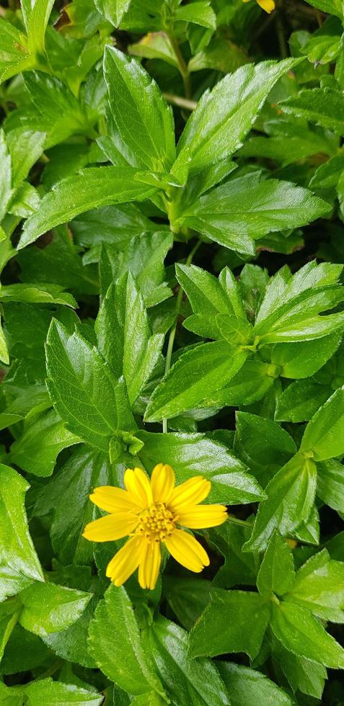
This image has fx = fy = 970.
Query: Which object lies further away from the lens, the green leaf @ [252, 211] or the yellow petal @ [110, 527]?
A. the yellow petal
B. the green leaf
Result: B. the green leaf
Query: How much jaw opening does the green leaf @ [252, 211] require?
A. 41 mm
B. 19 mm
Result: B. 19 mm
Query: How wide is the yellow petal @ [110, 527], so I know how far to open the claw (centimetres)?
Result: 0.5 cm.
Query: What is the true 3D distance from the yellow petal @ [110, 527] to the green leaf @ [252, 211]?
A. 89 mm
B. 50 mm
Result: A. 89 mm
